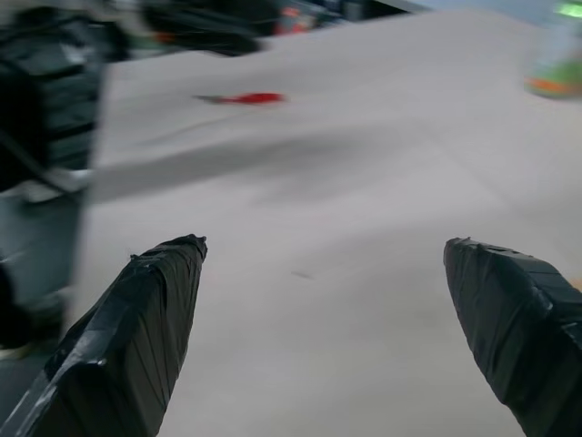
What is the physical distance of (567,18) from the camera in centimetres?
39.7

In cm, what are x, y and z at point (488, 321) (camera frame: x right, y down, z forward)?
(4.4, 2.3, 7.8)

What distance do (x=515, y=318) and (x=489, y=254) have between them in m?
0.01

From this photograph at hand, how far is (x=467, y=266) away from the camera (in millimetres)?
88

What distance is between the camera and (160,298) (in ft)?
0.23

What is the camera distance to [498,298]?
0.244 feet

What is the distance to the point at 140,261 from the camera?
7.7 cm

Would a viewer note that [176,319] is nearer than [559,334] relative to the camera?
No

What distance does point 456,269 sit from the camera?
0.10m

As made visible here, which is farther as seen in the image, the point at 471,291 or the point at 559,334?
the point at 471,291

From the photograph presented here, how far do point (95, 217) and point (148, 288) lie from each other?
1.096 feet

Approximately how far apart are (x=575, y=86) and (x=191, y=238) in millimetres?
514

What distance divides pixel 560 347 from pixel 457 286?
35 millimetres

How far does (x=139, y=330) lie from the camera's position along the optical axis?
2.43 inches

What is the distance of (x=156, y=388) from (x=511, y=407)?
71 millimetres

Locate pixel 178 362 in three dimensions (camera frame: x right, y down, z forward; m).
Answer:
(-0.025, 0.033, 0.082)

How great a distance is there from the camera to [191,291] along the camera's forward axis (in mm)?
93

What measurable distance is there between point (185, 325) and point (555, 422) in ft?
0.25

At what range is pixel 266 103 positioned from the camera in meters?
0.49

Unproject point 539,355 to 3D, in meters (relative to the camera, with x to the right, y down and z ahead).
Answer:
(0.045, 0.024, 0.063)
